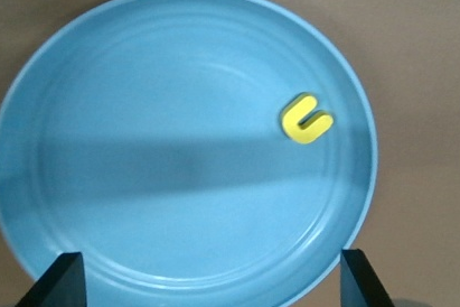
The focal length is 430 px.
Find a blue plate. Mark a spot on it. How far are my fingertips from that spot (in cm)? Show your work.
Where the fingertips would meet: at (213, 256), depth: about 16.4 cm
Blue plate: at (143, 155), depth: about 23.7 cm
Forward = object depth - fingertip depth = 23.7 - 16.4 = 7.3 cm
Right of the fingertips: about -4.3 cm
Down from the fingertips: about -2.9 cm
Distance = sqrt(forward^2 + right^2 + down^2) = sqrt(7.3^2 + (-4.3)^2 + (-2.9)^2) = 9.0 cm
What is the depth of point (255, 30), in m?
0.223
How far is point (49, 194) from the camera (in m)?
0.231
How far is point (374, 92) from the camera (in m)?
0.250
